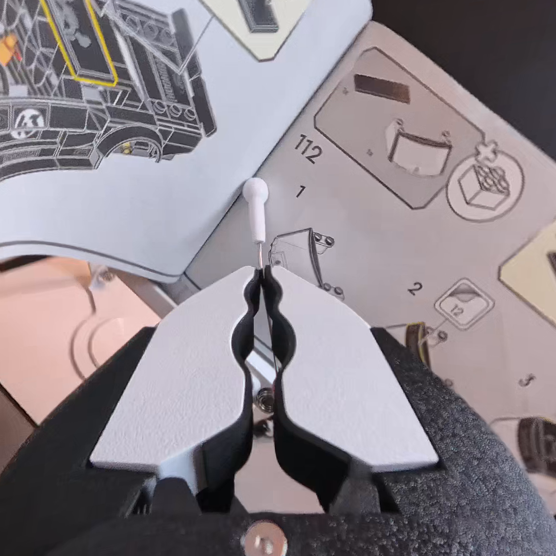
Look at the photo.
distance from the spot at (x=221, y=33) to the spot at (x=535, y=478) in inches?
7.8 inches
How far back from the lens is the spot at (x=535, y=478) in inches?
5.7 inches
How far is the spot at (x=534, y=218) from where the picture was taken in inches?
5.0 inches
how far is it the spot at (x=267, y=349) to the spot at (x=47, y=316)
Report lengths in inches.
8.9 inches
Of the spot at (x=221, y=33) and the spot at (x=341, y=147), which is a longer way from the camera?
the spot at (x=341, y=147)
